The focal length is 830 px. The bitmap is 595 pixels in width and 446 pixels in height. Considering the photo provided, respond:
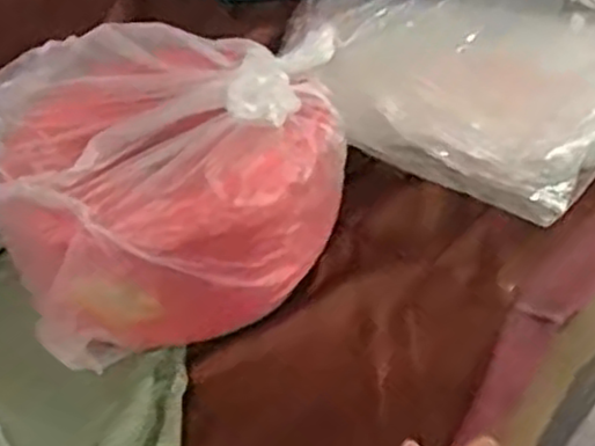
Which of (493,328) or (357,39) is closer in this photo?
(493,328)

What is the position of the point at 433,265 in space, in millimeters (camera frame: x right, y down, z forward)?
(115, 35, 705)

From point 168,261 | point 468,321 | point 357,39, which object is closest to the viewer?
point 168,261

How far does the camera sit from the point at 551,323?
65.2 centimetres

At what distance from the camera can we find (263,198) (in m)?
0.624

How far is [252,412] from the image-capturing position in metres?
0.609

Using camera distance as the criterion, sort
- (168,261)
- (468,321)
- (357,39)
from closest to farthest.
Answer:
(168,261) → (468,321) → (357,39)

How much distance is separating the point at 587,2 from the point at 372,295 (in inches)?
18.24

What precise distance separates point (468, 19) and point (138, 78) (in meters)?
0.418

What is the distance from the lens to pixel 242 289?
2.142 feet

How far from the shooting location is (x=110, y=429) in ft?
1.976

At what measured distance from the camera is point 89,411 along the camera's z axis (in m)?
0.617

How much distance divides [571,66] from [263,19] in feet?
1.318

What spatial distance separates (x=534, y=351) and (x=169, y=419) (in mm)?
277

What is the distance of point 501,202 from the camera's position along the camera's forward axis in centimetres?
70.8

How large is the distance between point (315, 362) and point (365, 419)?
62 mm

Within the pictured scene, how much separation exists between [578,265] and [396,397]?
19.6 centimetres

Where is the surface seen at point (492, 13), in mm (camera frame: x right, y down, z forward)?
(222, -239, 936)

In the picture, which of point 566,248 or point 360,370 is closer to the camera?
point 360,370

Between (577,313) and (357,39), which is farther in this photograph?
(357,39)

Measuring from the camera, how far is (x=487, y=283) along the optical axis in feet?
2.256

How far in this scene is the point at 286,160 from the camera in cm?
63.9

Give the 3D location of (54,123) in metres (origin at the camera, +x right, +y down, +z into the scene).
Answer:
(-0.202, -0.083, 0.681)
